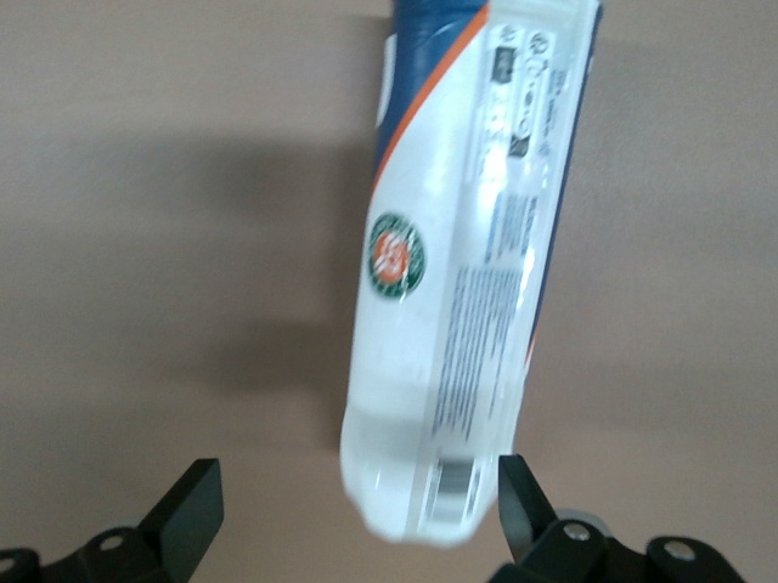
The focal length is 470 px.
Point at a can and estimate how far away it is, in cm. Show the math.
Position in the image: (456, 267)
Endpoints: (362, 246), (546, 279)
Size in the image = √((546 - 362)² + (279 - 246)²) = 187 px
Physical size ≈ 6.3 cm
Depth = focal length × physical size / size in the image = 470 × 6.3 / 187 = 15.8 cm
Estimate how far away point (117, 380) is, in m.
0.246
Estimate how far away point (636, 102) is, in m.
0.207
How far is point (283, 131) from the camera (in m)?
0.214
